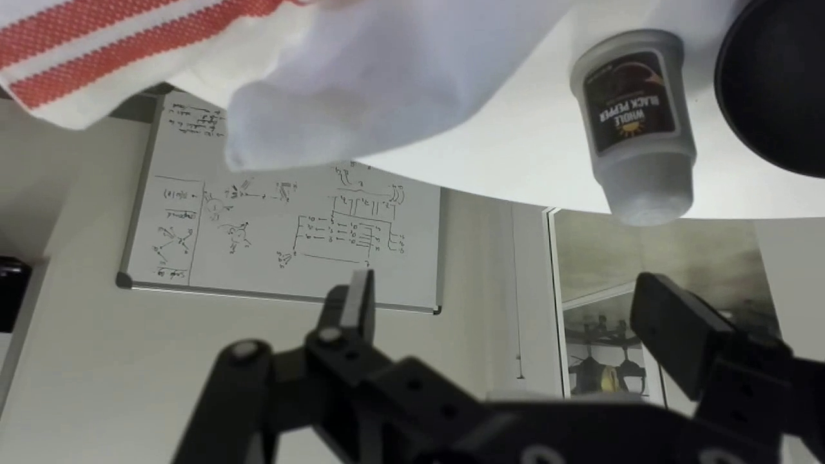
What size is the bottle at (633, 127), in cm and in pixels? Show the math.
True size ≈ 7.9 cm
Opposite edges: (622, 32), (646, 225)
Size in the image = √((646 − 622)² + (225 − 32)²) = 194 px
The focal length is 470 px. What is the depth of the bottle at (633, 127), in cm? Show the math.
Distance = focal length × true size ÷ size in the image = 470 × 7.9 ÷ 194 = 19.1 cm
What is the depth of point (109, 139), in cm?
137.7
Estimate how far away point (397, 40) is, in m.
0.131
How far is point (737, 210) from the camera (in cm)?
35.6
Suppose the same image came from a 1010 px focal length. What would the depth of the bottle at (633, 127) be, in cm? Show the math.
Distance = focal length × true size ÷ size in the image = 1010 × 7.9 ÷ 194 = 41.1 cm
